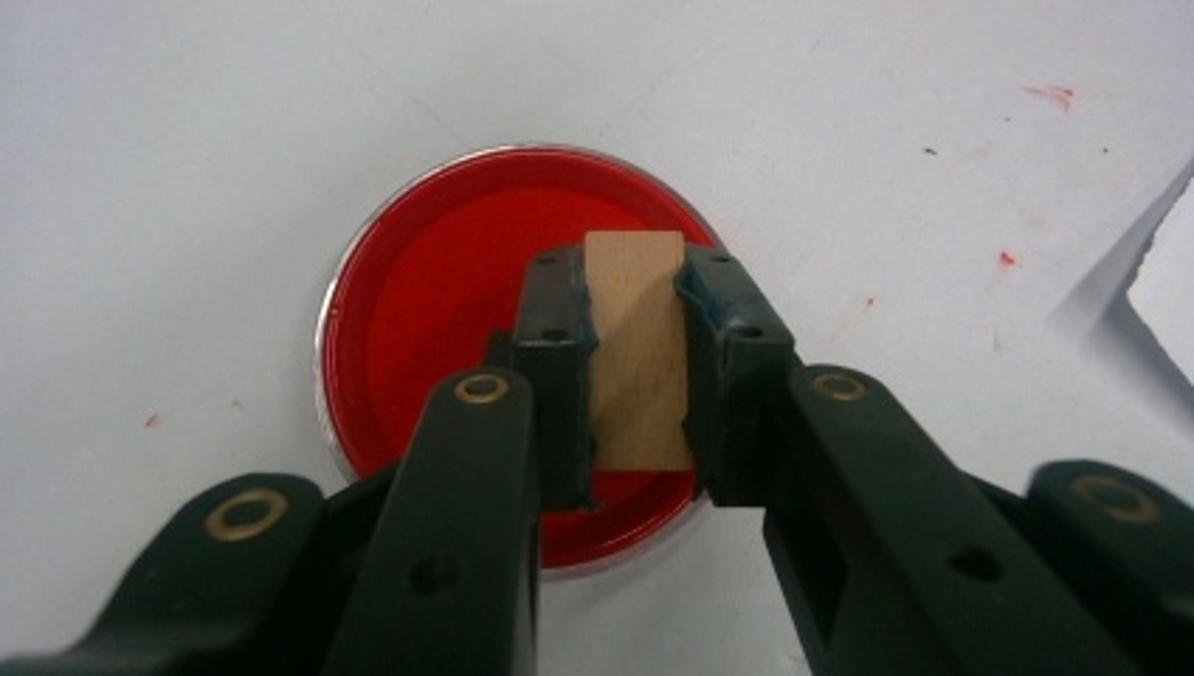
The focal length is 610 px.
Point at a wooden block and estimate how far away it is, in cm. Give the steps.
Pixel: (632, 260)
Endpoints: (633, 233), (642, 470)
Size in pixels = sqrt((642 - 633)^2 + (470 - 233)^2) = 237 px
Physical size: about 3.8 cm
Depth = focal length * physical size / size in pixels = 610 * 3.8 / 237 = 9.8 cm
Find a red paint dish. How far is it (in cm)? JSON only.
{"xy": [511, 204], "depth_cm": 11.5}
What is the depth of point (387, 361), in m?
0.109
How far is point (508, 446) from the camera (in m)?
0.067
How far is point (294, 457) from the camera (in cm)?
11.7
